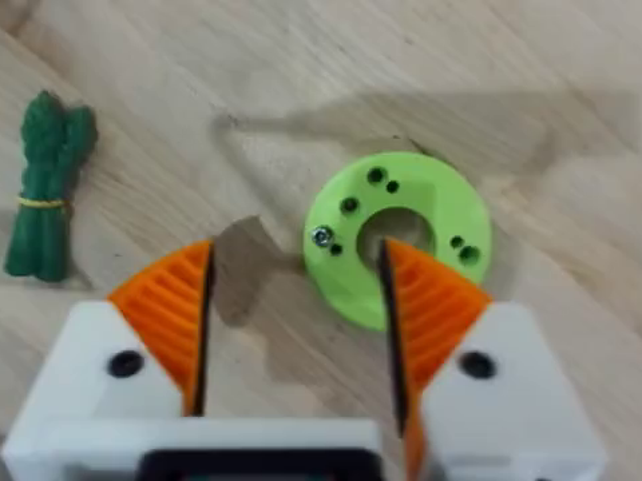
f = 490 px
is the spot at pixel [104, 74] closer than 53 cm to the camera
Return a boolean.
true

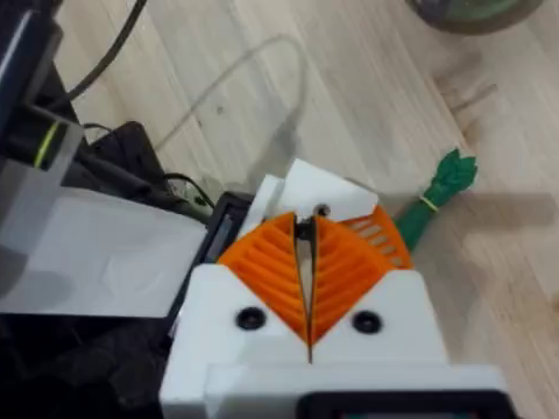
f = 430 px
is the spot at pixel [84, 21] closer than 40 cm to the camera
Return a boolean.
false

